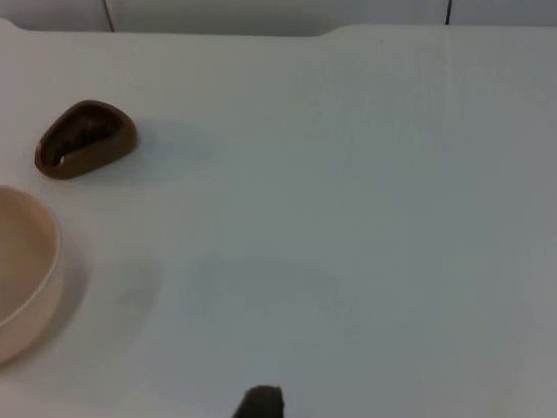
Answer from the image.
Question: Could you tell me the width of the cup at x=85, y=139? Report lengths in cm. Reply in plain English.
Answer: It's about 6.1 cm across.

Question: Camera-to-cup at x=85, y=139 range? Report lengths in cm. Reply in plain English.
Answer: It's about 57.7 cm away.

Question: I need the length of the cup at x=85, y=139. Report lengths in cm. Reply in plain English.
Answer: Estimated 9.1 cm.

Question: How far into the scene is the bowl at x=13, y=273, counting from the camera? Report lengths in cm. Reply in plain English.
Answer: About 49.6 cm.

